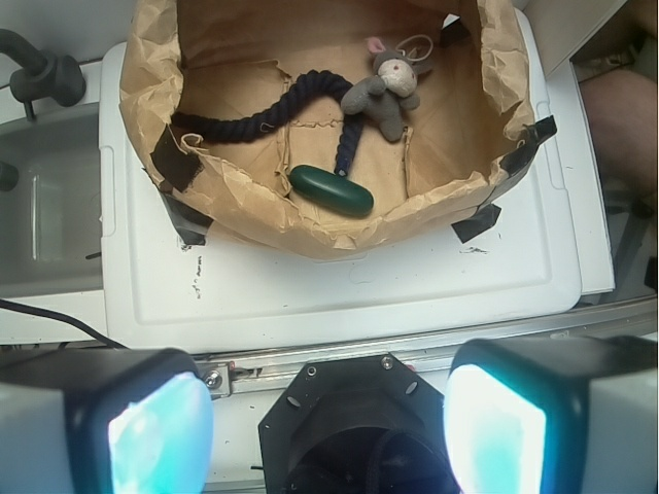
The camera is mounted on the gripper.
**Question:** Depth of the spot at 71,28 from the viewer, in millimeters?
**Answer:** 281 millimeters

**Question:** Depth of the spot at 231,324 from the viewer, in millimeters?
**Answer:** 279 millimeters

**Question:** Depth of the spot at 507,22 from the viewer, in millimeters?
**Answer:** 181 millimeters

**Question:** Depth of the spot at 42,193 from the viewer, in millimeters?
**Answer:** 371 millimeters

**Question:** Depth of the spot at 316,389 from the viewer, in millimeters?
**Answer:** 250 millimeters

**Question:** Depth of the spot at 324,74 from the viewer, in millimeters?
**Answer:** 278 millimeters

